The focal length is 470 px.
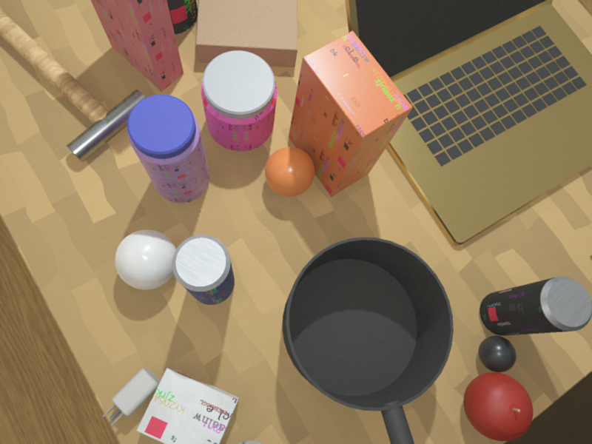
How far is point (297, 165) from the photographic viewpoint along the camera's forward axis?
1.767ft

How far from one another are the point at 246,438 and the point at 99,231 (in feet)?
0.960

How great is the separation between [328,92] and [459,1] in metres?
0.302

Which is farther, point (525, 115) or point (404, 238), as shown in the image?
point (525, 115)

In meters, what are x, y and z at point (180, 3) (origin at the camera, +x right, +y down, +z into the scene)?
(-0.146, -0.275, 0.585)

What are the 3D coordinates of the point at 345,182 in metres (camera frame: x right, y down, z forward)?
(0.061, -0.048, 0.567)

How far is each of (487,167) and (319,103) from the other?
27.6cm

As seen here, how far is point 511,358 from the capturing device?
523 mm

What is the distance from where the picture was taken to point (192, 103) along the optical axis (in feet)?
2.010

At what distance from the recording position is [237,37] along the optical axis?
1.969ft

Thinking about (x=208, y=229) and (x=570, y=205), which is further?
(x=570, y=205)

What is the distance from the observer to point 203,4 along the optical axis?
0.609m

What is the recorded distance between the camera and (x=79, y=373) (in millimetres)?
1116

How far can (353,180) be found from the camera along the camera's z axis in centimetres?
58.7

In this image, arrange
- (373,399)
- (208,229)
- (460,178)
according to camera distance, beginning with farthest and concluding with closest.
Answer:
(460,178) > (208,229) > (373,399)

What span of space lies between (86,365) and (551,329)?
19.28 inches

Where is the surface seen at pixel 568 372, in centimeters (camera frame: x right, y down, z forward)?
(33.1, 18.3, 56.5)

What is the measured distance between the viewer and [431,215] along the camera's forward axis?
23.72 inches

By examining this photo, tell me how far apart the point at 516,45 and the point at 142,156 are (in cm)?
55.2

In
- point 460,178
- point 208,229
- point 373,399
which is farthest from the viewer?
point 460,178

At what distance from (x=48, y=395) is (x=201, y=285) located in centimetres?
91.3

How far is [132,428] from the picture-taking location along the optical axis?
50.3 cm
